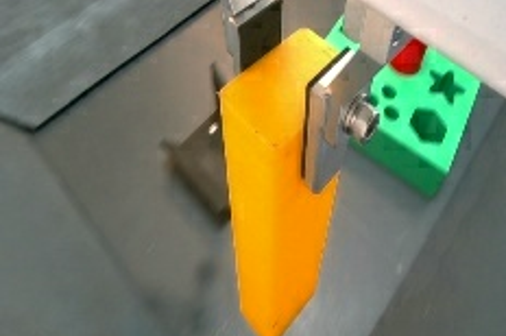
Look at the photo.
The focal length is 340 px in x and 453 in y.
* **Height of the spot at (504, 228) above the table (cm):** 7.4
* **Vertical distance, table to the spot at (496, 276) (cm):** 8.5
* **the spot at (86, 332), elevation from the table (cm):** 6.4
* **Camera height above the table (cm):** 40.2
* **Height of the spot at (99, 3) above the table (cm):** 5.8
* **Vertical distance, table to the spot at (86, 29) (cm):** 4.5
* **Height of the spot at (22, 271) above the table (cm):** 7.9
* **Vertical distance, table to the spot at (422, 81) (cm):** 4.9
